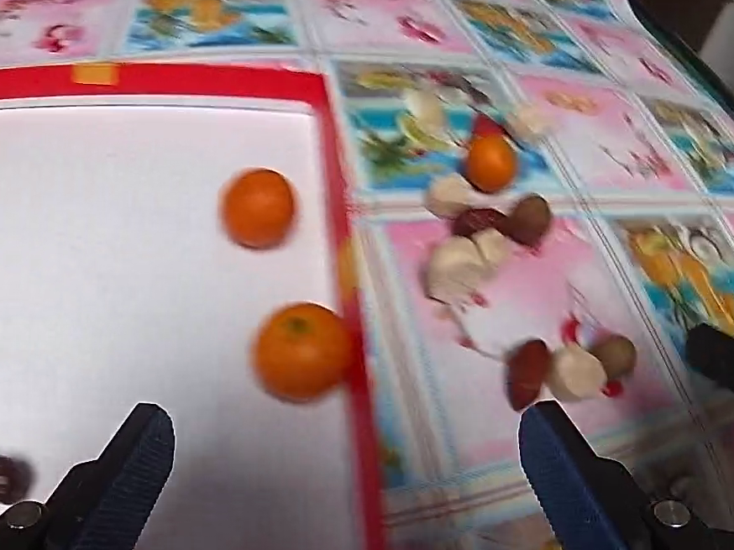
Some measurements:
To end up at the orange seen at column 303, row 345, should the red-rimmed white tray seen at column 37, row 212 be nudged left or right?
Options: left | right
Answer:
right
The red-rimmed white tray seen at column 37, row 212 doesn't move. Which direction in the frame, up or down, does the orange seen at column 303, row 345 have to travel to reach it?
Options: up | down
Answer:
up
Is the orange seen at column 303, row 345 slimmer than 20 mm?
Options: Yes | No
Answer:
No
